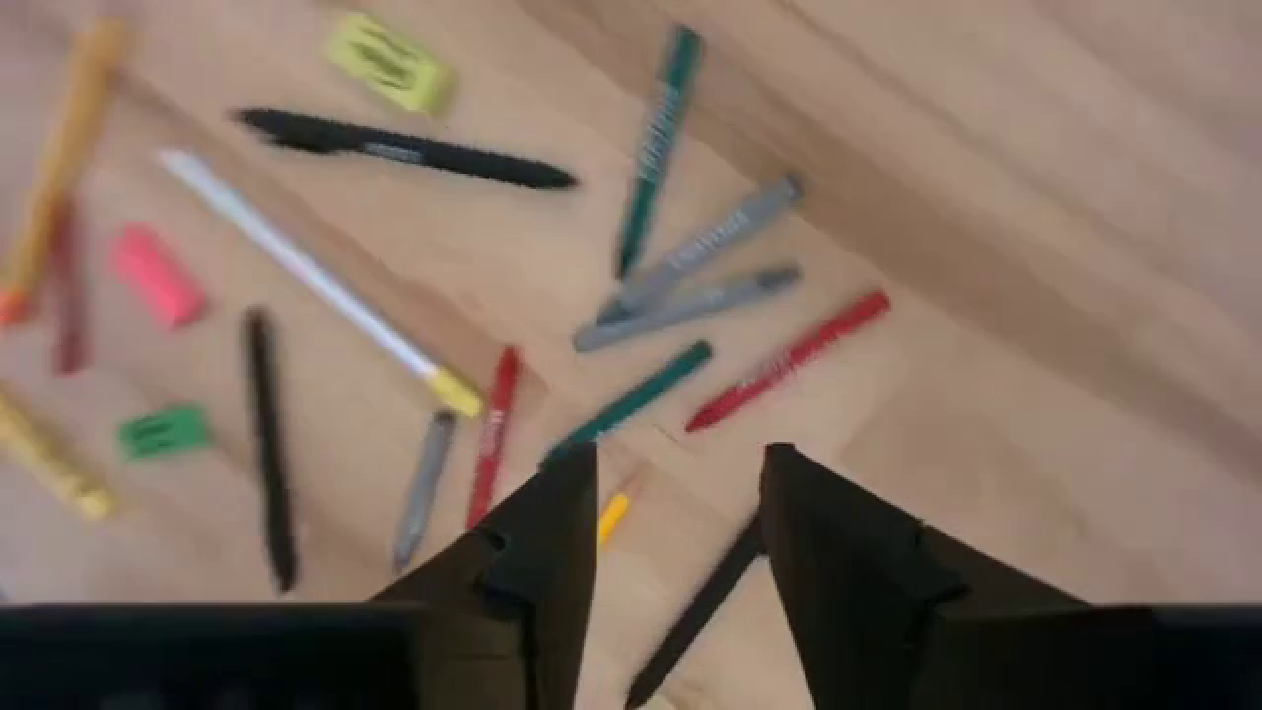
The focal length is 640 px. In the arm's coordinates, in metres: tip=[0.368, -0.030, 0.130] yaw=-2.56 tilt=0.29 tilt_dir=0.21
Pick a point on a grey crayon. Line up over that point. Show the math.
Grey crayon: pixel (756, 286)
Where the gripper would land: (754, 321)
Gap right in the picture ≈ -0.001 m
Gap up in the picture ≈ 0.014 m
Picture right, in the arm's axes = (cos(yaw), sin(yaw)) = (cos(-2.56), sin(-2.56)) = (-0.836, -0.549)
Picture up, in the arm's axes = (-sin(yaw), cos(yaw)) = (0.549, -0.836)
Move = gap right × picture right + gap up × picture up = -0.001 × (-0.836, -0.549) + 0.014 × (0.549, -0.836) = (0.009, -0.011) m
Goal = tip + move = (0.368, -0.030) + (0.009, -0.011) = (0.377, -0.041) m
Distance to move = √(0.009² + (-0.011)²) = 0.014 m
Lined up before the move (within 0.02 m)? 0.014 < 0.02, so yes
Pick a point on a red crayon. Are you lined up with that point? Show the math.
Red crayon: pixel (860, 312)
Where the gripper would land: (754, 321)
Gap right in the picture ≈ 0.036 m
Gap up in the picture ≈ 0.006 m
Picture right, in the arm's axes = (cos(yaw), sin(yaw)) = (cos(-2.56), sin(-2.56)) = (-0.836, -0.549)
Picture up, in the arm's axes = (-sin(yaw), cos(yaw)) = (0.549, -0.836)
Move = gap right × picture right + gap up × picture up = 0.036 × (-0.836, -0.549) + 0.006 × (0.549, -0.836) = (-0.027, -0.025) m
Goal = tip + move = (0.368, -0.030) + (-0.027, -0.025) = (0.341, -0.055) m
Distance to move = √((-0.027)² + (-0.025)²) = 0.037 m
Lined up (within 0.02 m)? 0.037 ≥ 0.02, so no
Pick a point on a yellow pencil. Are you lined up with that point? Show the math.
Yellow pencil: pixel (103, 42)
Where the gripper would land: (754, 321)
Gap right in the picture ≈ -0.274 m
Gap up in the picture ≈ 0.109 m
Picture right, in the arm's axes = (cos(yaw), sin(yaw)) = (cos(-2.56), sin(-2.56)) = (-0.836, -0.549)
Picture up, in the arm's axes = (-sin(yaw), cos(yaw)) = (0.549, -0.836)
Move = gap right × picture right + gap up × picture up = -0.274 × (-0.836, -0.549) + 0.109 × (0.549, -0.836) = (0.289, 0.059) m
Goal = tip + move = (0.368, -0.030) + (0.289, 0.059) = (0.657, 0.029) m
Distance to move = √(0.289² + 0.059²) = 0.295 m
Lined up (within 0.02 m)? 0.295 ≥ 0.02, so no
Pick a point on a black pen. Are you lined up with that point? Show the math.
Black pen: pixel (296, 131)
Where the gripper would land: (754, 321)
Gap right in the picture ≈ -0.182 m
Gap up in the picture ≈ 0.071 m
Picture right, in the arm's axes = (cos(yaw), sin(yaw)) = (cos(-2.56), sin(-2.56)) = (-0.836, -0.549)
Picture up, in the arm's axes = (-sin(yaw), cos(yaw)) = (0.549, -0.836)
Move = gap right × picture right + gap up × picture up = -0.182 × (-0.836, -0.549) + 0.071 × (0.549, -0.836) = (0.191, 0.041) m
Goal = tip + move = (0.368, -0.030) + (0.191, 0.041) = (0.559, 0.011) m
Distance to move = √(0.191² + 0.041²) = 0.195 m
Lined up (within 0.02 m)? 0.195 ≥ 0.02, so no
